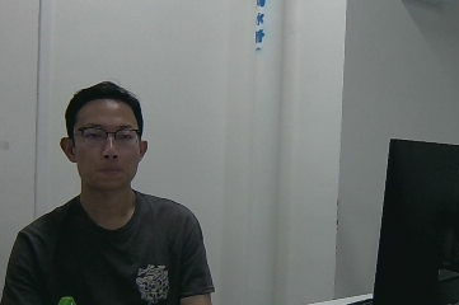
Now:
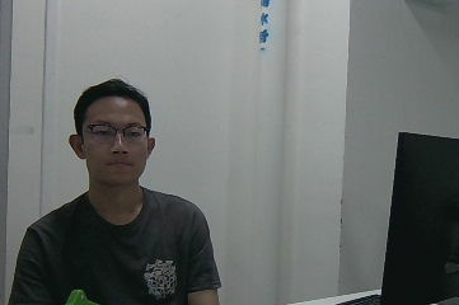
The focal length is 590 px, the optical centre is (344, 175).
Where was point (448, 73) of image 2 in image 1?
[445, 73]
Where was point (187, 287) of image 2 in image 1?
[179, 293]
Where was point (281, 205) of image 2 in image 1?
[277, 206]
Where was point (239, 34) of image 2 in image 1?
[235, 35]
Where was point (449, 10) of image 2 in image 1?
[446, 10]
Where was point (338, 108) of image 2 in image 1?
[334, 109]
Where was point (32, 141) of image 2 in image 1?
[26, 143]
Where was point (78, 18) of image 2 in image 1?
[72, 19]
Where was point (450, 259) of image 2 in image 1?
[443, 266]
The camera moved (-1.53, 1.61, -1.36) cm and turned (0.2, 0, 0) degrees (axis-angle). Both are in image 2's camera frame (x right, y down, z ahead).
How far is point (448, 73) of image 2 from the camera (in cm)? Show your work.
In image 1: (445, 73)
Lens distortion: small
With the camera's turn undone = (445, 73) rotated by (-0.2, 0, 0) degrees = (445, 75)
Parallax in x = 445 − 448 = -3 px, too small to triangulate
Estimated depth ≈ 285.1 cm
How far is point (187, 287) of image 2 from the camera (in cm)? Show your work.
In image 1: (179, 293)
Lens distortion: small
With the camera's turn undone = (179, 293) rotated by (-0.2, 0, 0) degrees = (179, 295)
Parallax in x = 179 − 187 = -8 px, too small to triangulate
Estimated depth ≈ 155.7 cm
